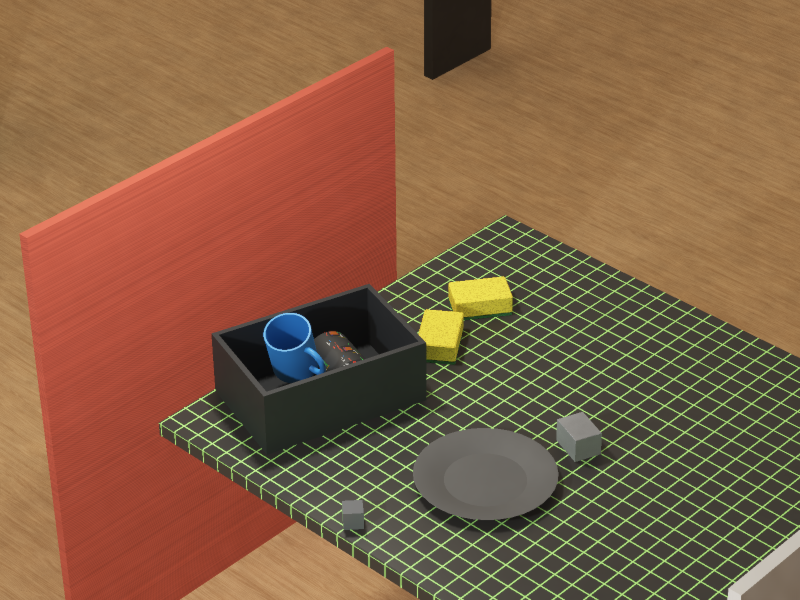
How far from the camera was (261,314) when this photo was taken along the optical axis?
434.5 centimetres

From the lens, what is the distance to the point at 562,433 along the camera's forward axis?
3687mm

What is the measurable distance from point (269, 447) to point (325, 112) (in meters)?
0.820

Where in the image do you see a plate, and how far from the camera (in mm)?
(485, 474), 3640 mm

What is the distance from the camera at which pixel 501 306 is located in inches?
157.40

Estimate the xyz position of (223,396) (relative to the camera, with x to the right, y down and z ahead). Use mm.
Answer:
(-298, 163, 3808)

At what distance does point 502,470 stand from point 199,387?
853 mm

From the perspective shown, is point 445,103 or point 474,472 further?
point 445,103

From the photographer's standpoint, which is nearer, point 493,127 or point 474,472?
point 474,472

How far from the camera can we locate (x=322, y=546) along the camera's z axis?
4642 millimetres

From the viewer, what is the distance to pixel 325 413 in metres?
3.711

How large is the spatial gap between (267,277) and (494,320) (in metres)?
0.531

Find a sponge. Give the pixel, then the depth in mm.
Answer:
[442,335], 3898 mm

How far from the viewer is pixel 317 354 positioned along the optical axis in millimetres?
3704

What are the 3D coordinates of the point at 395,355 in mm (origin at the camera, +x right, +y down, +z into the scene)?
(-7, 92, 3723)

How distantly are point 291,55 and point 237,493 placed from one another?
7.044 ft

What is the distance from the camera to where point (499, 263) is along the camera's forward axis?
13.615ft

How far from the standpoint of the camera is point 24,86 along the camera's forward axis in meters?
6.239

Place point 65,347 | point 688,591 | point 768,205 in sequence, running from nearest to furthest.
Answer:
point 688,591, point 65,347, point 768,205
